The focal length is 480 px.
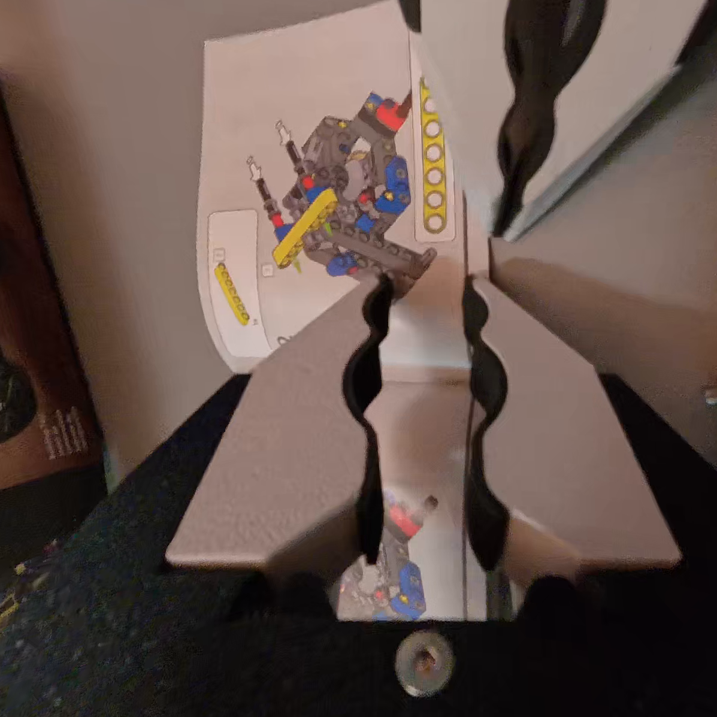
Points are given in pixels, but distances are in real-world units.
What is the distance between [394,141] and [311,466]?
0.409 ft

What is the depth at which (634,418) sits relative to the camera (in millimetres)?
80

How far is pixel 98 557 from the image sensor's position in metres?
0.071

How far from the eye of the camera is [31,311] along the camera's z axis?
226 millimetres

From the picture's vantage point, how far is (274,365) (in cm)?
10.1

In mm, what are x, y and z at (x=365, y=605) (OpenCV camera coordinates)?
(5, 86, 177)

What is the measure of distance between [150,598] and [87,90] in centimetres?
23.3

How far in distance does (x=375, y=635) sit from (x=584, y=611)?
26 millimetres

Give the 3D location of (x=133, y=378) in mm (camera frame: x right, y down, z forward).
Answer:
(-94, 7, 228)

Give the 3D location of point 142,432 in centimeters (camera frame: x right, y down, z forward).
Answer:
(-9.1, 3.1, 22.9)

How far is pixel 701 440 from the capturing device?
13.1 cm

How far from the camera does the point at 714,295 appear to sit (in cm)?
12.5

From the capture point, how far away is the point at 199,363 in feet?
0.692

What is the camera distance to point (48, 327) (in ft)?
0.754

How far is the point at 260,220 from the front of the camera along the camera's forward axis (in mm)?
183
